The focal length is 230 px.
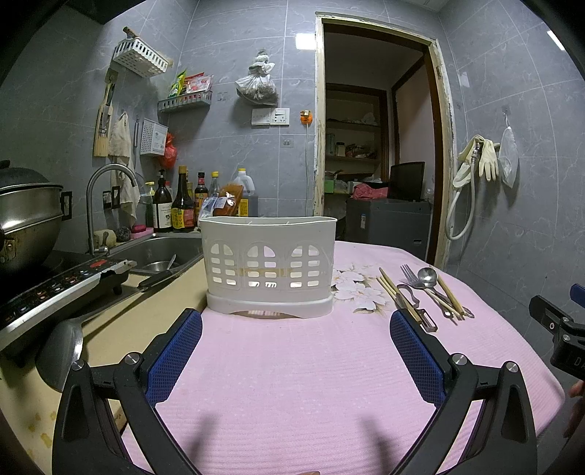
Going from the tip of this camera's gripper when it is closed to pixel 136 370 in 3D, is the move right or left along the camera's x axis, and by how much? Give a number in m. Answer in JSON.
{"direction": "left", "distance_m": 0.056}

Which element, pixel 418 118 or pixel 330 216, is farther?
pixel 330 216

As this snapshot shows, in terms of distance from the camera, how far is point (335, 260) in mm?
533

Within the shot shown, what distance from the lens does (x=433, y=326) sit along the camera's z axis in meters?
0.248

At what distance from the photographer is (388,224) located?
1.360m

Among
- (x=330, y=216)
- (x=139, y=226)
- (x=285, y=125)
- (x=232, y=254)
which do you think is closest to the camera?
(x=232, y=254)

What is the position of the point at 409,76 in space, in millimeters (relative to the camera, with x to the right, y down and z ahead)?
(1019, -1492, 1349)

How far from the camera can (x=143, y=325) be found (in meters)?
0.232

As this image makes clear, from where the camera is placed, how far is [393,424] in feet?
0.388

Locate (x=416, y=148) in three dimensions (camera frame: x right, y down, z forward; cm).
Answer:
(100.7, -80.3, 152.0)

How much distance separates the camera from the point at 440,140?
0.951 meters

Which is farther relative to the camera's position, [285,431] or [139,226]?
[139,226]

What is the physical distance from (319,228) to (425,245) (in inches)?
57.22

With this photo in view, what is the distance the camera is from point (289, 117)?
2.927ft

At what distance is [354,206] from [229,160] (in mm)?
1014

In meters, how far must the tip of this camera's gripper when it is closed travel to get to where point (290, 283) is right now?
0.156

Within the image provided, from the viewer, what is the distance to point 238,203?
890 millimetres

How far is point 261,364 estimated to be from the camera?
0.650ft

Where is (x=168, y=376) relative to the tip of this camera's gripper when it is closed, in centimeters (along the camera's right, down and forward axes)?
(-5.0, 1.7, -6.2)

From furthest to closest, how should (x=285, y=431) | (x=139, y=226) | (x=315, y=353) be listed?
(x=139, y=226) > (x=315, y=353) > (x=285, y=431)

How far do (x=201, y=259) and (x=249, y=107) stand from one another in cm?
77.2

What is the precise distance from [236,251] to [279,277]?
0.064 metres

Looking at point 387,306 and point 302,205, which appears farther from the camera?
point 302,205

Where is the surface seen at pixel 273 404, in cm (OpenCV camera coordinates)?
(-1.6, 12.7, 14.7)

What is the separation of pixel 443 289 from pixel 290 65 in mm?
1106

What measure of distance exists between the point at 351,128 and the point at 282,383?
7.998 ft

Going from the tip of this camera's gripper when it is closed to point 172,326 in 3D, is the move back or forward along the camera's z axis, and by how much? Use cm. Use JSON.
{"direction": "back", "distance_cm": 4.3}
